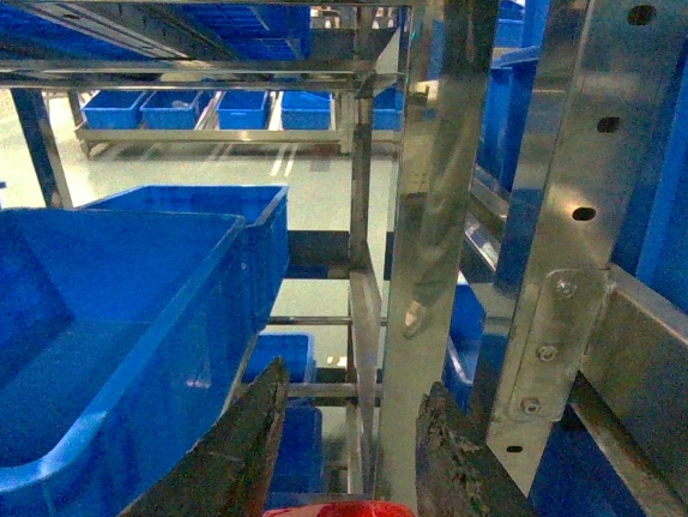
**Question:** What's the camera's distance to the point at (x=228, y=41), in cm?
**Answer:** approx. 59.6 centimeters

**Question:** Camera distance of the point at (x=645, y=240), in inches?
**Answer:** approx. 11.6 inches

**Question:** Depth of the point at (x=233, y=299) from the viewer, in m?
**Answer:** approx. 0.542 meters

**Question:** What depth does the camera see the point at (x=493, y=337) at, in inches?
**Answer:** approx. 13.2 inches

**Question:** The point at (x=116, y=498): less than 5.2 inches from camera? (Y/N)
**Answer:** N

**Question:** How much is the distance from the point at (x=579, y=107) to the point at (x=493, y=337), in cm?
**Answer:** approx. 16.0 centimeters

